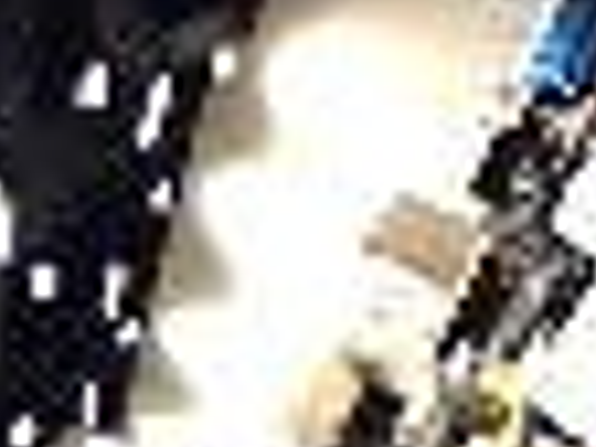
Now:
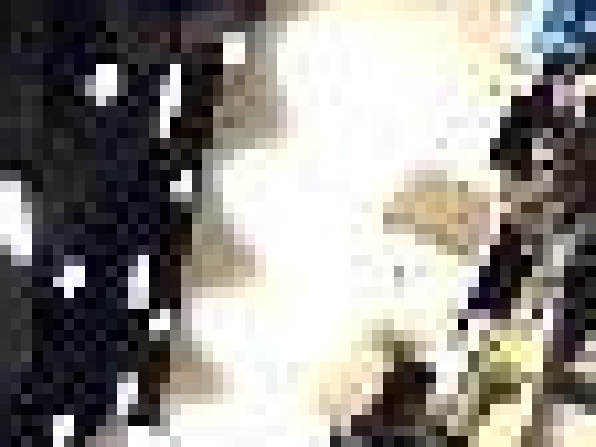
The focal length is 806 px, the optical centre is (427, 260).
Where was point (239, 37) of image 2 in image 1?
[229, 51]
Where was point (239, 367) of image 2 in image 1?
[206, 381]
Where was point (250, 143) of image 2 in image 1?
[233, 158]
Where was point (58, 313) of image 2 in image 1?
[30, 317]
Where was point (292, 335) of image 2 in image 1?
[261, 352]
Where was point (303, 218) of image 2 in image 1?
[281, 236]
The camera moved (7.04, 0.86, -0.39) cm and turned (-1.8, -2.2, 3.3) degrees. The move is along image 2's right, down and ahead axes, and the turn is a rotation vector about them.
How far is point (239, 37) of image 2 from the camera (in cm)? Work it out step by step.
In image 1: (229, 51)
Lens distortion: too large to triangulate
Estimated depth ≈ 701.2 cm
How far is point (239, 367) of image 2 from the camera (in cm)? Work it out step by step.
In image 1: (206, 381)
Lens distortion: small
Corrected for the turn = (206, 381) rotated by (1.8, 2.2, -3.3) degrees = (246, 366)
Disparity in x = 246 - 239 = 7 px, too small to triangulate
Estimated depth ≈ 807.6 cm
